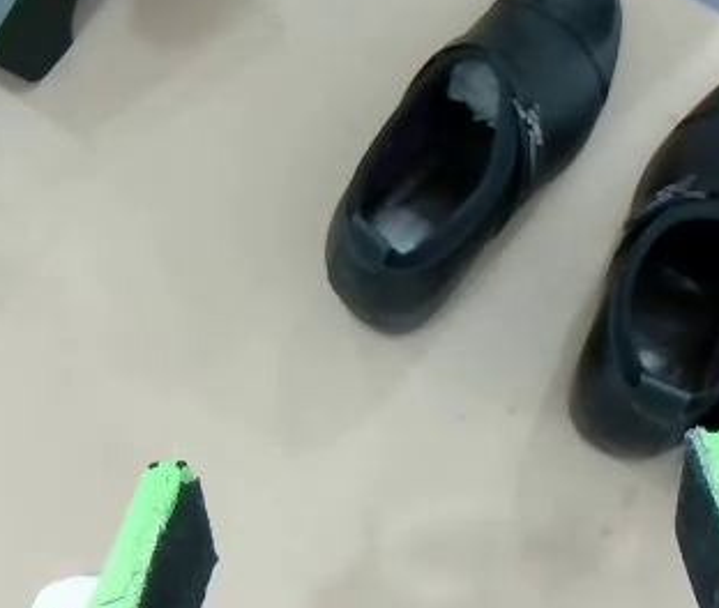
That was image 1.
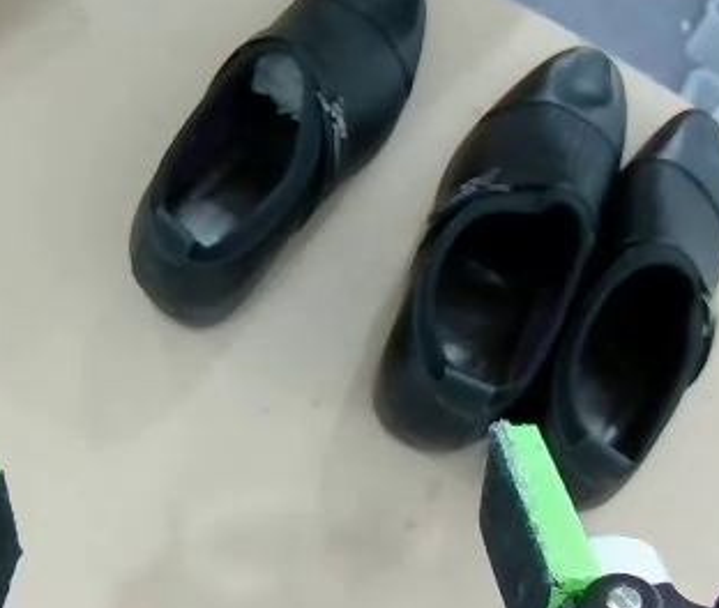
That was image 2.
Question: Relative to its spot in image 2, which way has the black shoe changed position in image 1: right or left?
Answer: right

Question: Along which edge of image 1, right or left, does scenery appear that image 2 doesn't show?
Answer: left

